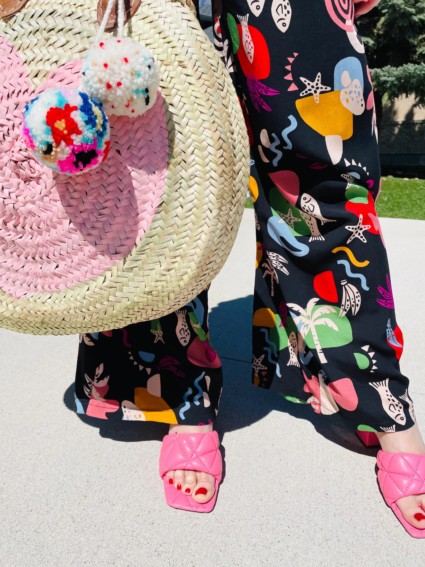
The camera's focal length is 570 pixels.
1. What's the actual width across the pink quilted sandal @ (190, 461)?
A) 6.6 inches B) 3.7 inches C) 2.1 inches D) 11.8 inches
B
2. What's the actual width across the multicolor pom pom @ (66, 130)?
A) 2.0 inches B) 1.3 inches C) 3.3 inches
C
3. What's the actual width across the white pom pom @ (120, 76)?
A) 2.9 inches B) 1.6 inches
A
4. Is the pink quilted sandal @ (190, 461) farther from the camera than the multicolor pom pom @ (66, 130), or is it the other way around?
A) the pink quilted sandal B) the multicolor pom pom
A
